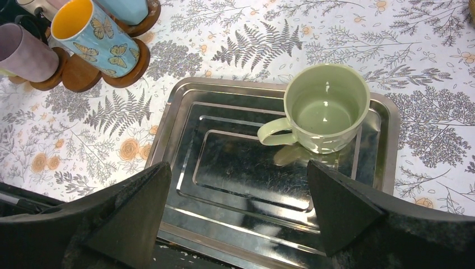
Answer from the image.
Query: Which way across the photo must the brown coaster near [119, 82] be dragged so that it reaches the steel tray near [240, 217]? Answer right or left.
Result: Right
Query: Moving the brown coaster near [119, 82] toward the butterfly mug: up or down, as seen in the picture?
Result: Up
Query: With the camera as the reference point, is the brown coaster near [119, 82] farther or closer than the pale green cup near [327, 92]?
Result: Farther
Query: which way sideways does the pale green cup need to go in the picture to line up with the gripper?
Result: Left
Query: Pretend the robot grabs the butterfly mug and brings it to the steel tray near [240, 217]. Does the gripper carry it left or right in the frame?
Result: Right
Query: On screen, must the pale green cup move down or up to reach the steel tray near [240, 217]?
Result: Down
